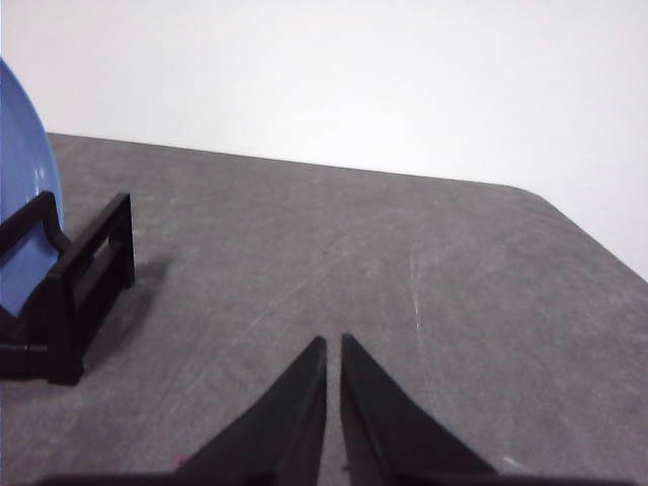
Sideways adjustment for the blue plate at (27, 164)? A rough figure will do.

Left 232 mm

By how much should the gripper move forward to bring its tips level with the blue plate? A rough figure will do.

Approx. 243 mm

